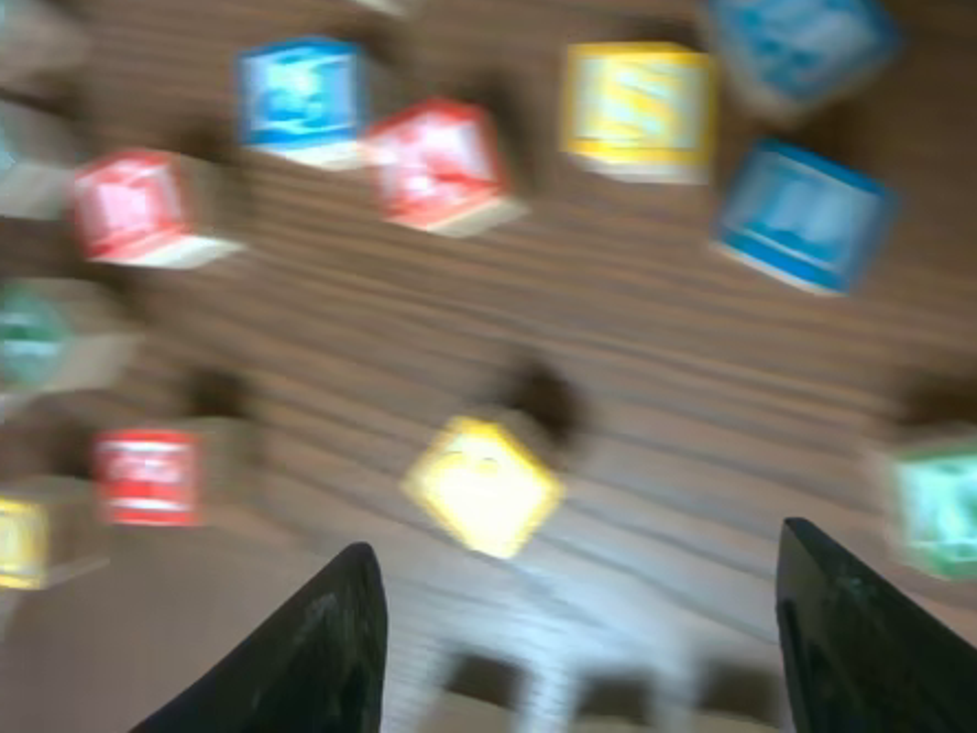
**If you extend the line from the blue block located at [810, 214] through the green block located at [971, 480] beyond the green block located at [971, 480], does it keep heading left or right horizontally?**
right

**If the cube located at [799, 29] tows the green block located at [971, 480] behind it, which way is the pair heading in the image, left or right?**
left

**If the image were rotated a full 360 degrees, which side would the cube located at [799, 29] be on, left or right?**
right

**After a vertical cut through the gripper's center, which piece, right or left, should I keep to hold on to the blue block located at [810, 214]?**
right

